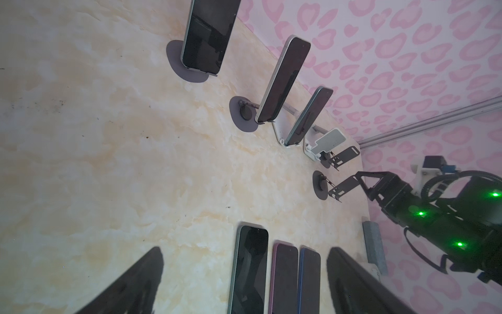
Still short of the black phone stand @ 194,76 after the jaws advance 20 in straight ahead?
no
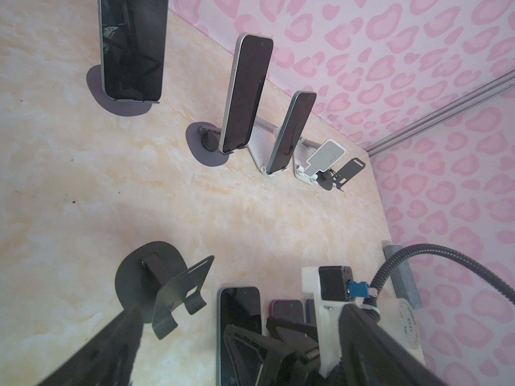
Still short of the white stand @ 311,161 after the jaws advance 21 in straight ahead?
no
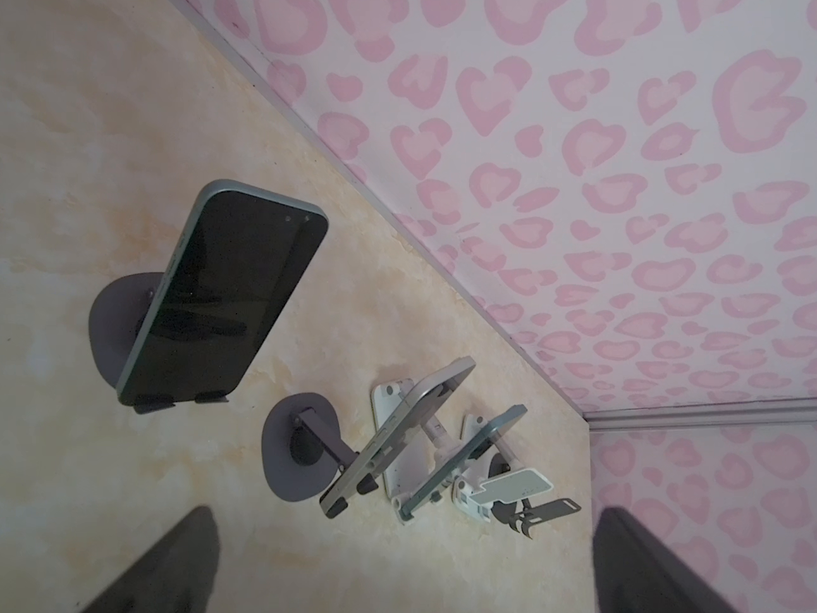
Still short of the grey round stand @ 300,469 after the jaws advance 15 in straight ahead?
no
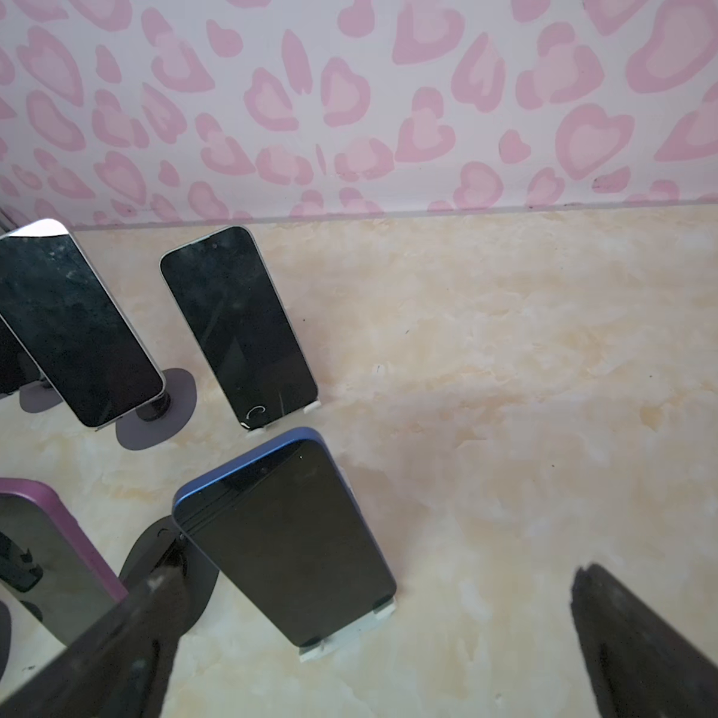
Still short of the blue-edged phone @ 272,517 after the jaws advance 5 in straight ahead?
no
